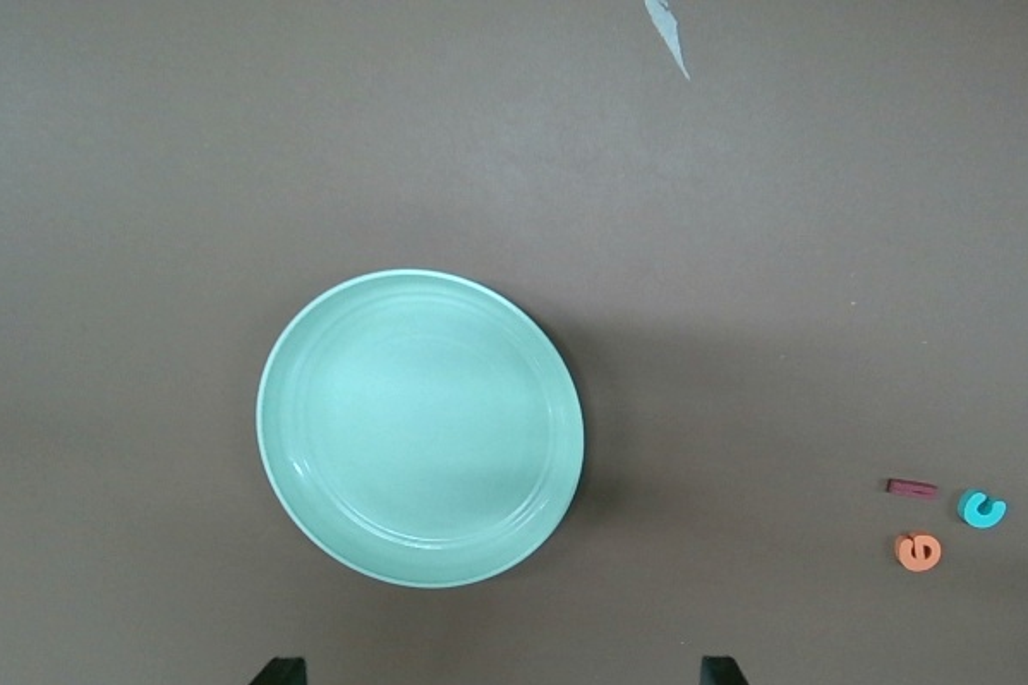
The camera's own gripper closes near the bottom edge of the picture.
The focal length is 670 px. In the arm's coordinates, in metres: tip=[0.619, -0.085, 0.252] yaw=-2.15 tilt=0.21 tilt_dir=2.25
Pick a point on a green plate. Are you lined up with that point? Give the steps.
Green plate: pixel (423, 424)
Where the gripper would land: (556, 406)
Gap right in the picture ≈ -0.084 m
Gap up in the picture ≈ -0.014 m
Picture right, in the arm's axes = (cos(yaw), sin(yaw)) = (cos(-2.15), sin(-2.15)) = (-0.547, -0.837)
Picture up, in the arm's axes = (-sin(yaw), cos(yaw)) = (0.837, -0.547)
Move = gap right · picture right + gap up · picture up = -0.084 · (-0.547, -0.837) + (-0.014) · (0.837, -0.547) = (0.034, 0.078) m
Goal = tip + move = (0.619, -0.085) + (0.034, 0.078) = (0.653, -0.007) m
Distance to move = √(0.034² + 0.078²) = 0.085 m
Lined up (within 0.02 m)? 0.085 ≥ 0.02, so no
